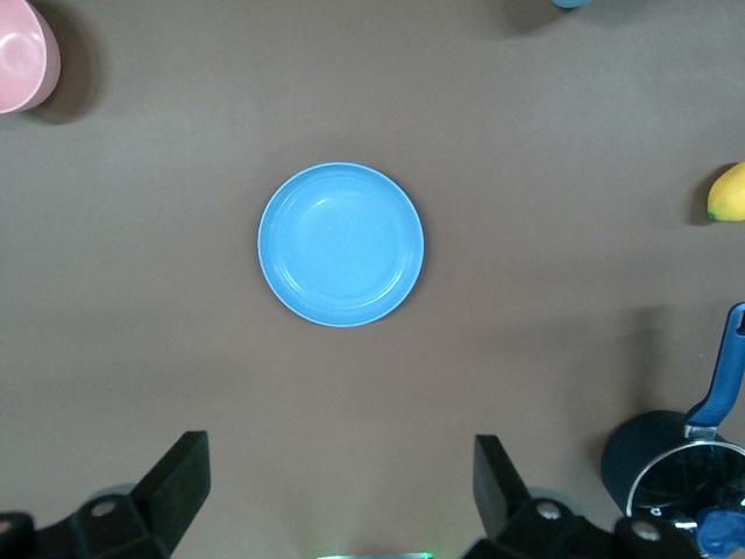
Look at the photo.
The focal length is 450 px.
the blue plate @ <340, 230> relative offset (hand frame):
left: 0.028 m, up: 0.077 m, forward: 0.402 m
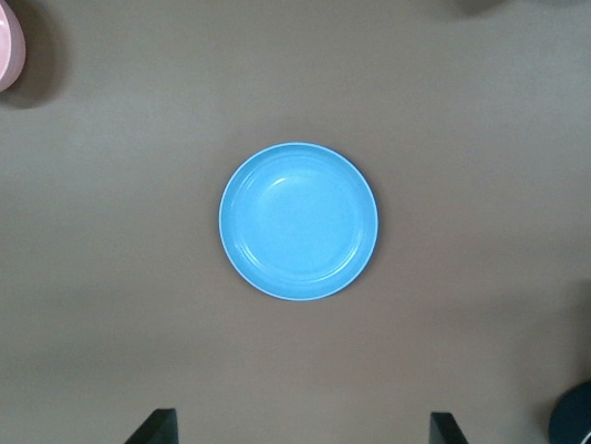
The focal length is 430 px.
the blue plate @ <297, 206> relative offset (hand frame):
left: 0.035 m, up: 0.091 m, forward: 0.399 m
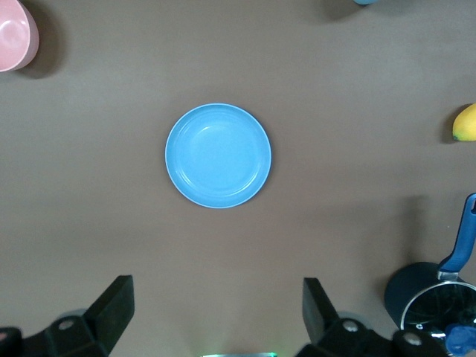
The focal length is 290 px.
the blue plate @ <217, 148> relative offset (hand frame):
left: 0.028 m, up: 0.074 m, forward: 0.402 m
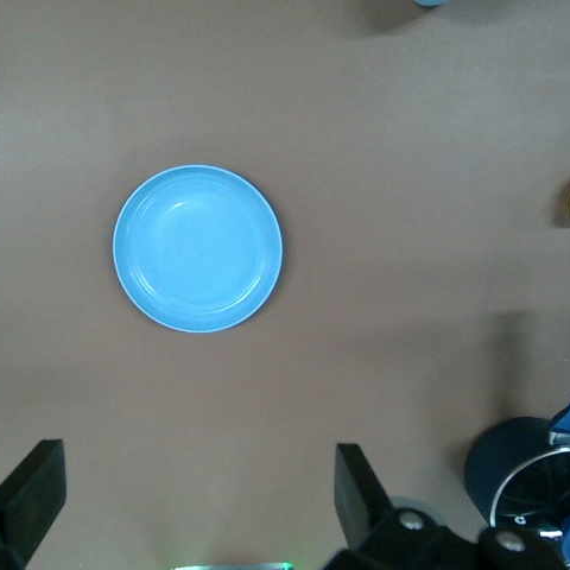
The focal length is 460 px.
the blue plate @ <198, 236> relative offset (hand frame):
left: 0.028 m, up: 0.074 m, forward: 0.402 m
